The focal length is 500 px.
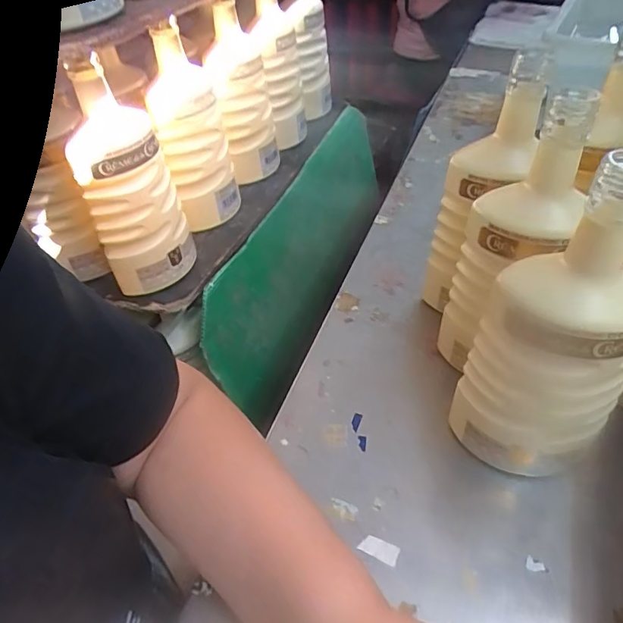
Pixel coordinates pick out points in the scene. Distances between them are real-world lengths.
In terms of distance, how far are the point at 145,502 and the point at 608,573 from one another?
1.059 ft

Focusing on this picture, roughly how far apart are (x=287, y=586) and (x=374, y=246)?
0.444 metres

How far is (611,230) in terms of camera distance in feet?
0.890

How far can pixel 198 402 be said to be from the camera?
33.1 cm

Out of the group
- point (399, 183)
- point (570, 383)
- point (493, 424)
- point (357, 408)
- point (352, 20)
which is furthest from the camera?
point (352, 20)

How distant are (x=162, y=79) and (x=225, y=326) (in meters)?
0.273

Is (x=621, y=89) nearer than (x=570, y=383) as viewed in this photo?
No

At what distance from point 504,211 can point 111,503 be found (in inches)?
13.24

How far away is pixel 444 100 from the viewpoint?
0.821 m

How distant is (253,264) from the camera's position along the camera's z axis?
63.5 centimetres

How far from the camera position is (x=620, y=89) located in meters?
0.468

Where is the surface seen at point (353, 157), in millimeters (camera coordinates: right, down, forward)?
(72, -263, 854)

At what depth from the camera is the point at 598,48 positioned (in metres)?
0.603

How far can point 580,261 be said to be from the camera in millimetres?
295

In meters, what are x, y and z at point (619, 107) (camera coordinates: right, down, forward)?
(0.299, -0.198, 0.485)

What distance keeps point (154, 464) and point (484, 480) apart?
0.259 m

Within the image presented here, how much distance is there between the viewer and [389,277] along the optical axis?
583 millimetres

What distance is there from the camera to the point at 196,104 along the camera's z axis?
0.536 meters

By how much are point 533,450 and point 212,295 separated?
14.60 inches

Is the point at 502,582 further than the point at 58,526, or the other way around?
the point at 502,582

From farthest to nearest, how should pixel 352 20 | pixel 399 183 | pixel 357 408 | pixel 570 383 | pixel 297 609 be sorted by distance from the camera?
1. pixel 352 20
2. pixel 399 183
3. pixel 357 408
4. pixel 570 383
5. pixel 297 609

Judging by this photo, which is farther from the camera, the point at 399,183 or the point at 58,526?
the point at 399,183

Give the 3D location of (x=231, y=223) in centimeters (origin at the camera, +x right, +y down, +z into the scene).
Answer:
(-10.2, -11.2, 64.0)
